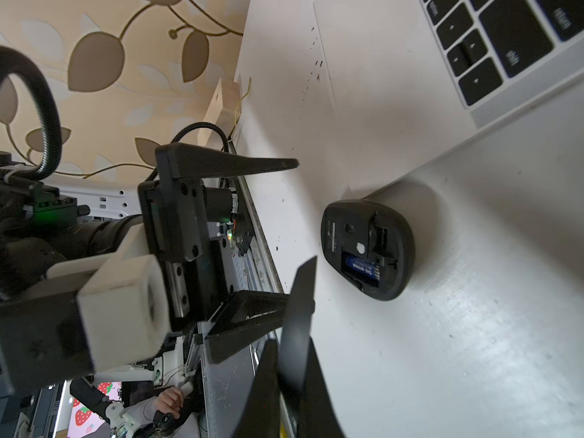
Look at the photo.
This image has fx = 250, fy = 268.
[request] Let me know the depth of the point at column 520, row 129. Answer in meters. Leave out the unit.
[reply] 0.12
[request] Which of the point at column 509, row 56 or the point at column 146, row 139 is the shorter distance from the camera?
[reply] point at column 509, row 56
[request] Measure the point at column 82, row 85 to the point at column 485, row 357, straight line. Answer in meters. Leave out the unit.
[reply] 0.77
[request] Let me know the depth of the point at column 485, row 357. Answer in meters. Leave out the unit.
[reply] 0.13
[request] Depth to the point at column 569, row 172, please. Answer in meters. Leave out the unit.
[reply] 0.11
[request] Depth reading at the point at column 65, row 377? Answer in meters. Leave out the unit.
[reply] 0.09
